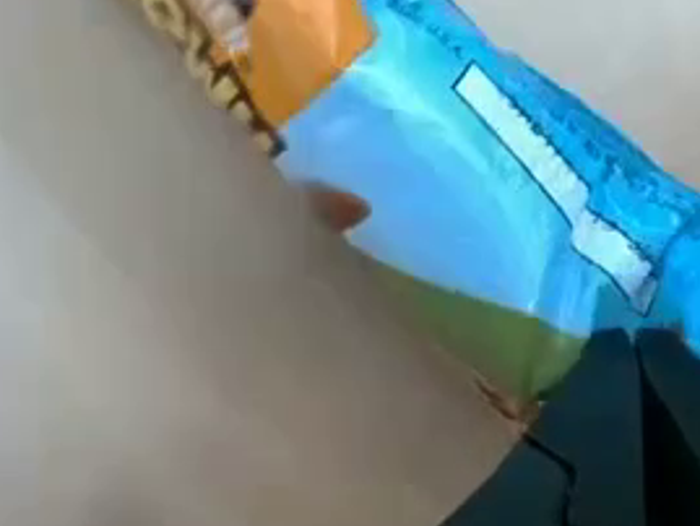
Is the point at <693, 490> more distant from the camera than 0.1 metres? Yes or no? No
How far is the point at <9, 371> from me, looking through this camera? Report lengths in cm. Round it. 10 centimetres
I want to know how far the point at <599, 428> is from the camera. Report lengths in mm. 75 millimetres
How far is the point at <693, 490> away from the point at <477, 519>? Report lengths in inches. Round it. 1 inch
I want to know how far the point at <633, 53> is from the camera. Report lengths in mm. 104 millimetres
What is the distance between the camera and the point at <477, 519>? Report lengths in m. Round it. 0.06 metres
